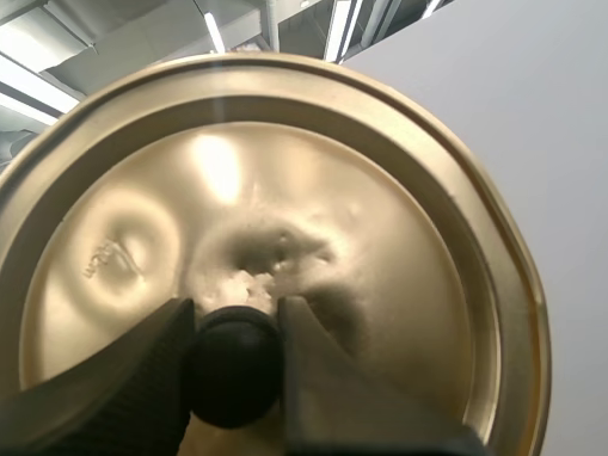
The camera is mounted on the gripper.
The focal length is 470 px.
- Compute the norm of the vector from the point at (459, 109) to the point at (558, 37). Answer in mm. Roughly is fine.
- Approximately 110 mm.
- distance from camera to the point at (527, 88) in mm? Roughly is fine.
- 398 mm or so.
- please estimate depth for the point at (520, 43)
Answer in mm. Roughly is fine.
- Maybe 399 mm.
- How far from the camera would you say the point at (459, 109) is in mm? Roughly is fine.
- I'd estimate 395 mm.
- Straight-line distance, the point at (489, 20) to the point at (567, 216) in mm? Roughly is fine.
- roughly 181 mm
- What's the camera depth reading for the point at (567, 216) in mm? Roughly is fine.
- Maybe 396 mm.
